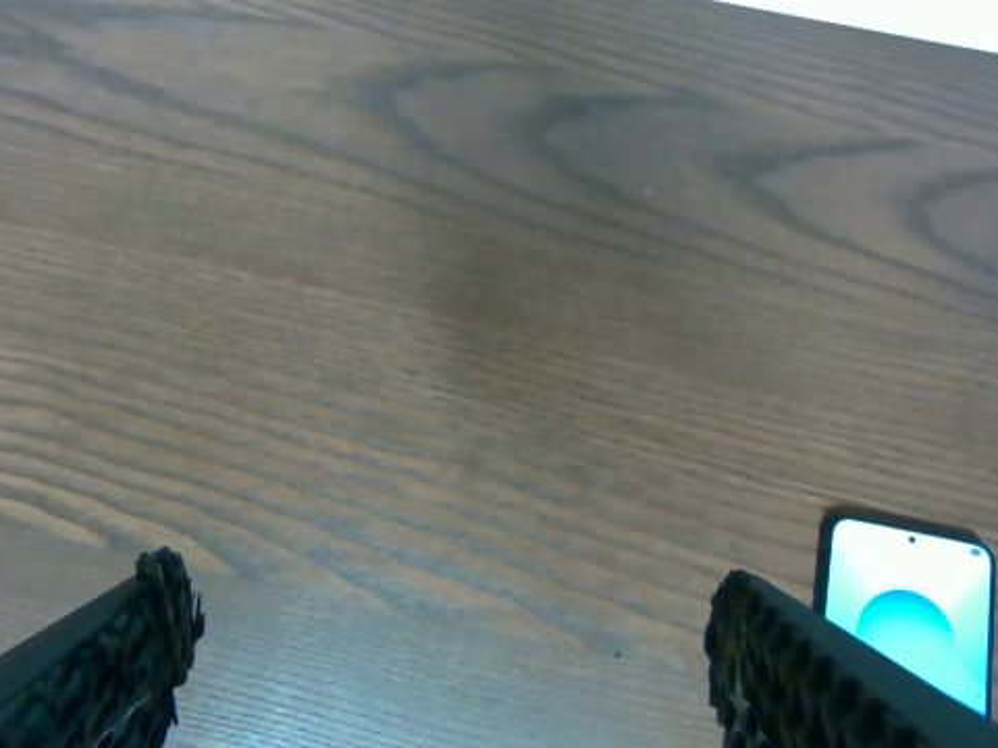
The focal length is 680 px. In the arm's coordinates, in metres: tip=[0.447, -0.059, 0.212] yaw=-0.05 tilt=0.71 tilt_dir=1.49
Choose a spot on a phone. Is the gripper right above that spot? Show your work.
Phone: at (907, 570)
Where the gripper would land: (432, 567)
Gap right in the image ≈ 0.212 m
Gap up in the image ≈ 0.002 m
Image right, in the arm's axes = (cos(yaw), sin(yaw)) = (cos(-0.05), sin(-0.05)) = (0.999, -0.050)
Image up, in the arm's axes = (-sin(yaw), cos(yaw)) = (0.050, 0.999)
Move = gap right × image right + gap up × image up = 0.212 × (0.999, -0.050) + 0.002 × (0.050, 0.999) = (0.212, -0.009) m
New position = tip + move = (0.447, -0.059) + (0.212, -0.009) = (0.659, -0.068) m
Length of the move = √(0.212² + (-0.009)²) = 0.212 m
Lined up (within 0.02 m)? 0.212 ≥ 0.02, so no
